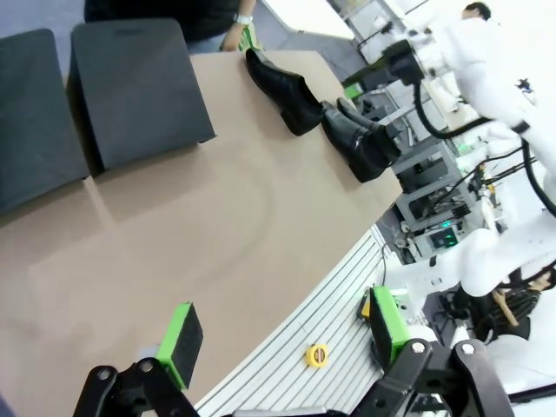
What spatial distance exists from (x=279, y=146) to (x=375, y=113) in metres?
2.322

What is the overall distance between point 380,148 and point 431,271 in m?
0.402

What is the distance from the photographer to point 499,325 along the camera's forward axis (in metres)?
2.258

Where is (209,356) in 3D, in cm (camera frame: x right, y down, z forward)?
(-11.0, 22.6, 46.0)

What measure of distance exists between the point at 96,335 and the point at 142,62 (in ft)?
1.388

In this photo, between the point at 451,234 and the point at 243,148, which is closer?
the point at 243,148

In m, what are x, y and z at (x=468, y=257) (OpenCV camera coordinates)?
(0.526, 0.121, 0.762)

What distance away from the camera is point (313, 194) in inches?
29.54

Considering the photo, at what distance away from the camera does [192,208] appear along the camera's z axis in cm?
53.6

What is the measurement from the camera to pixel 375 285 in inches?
39.65

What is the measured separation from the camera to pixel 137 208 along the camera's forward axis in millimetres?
470

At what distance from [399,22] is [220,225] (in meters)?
4.081

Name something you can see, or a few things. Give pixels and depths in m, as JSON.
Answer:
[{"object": "stands", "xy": [140, 87], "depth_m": 0.441}]

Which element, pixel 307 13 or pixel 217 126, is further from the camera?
pixel 307 13

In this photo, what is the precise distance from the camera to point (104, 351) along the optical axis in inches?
14.31

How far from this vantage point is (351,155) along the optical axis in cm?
86.6

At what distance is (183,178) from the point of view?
1.782 ft

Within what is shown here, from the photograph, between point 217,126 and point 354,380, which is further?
point 354,380
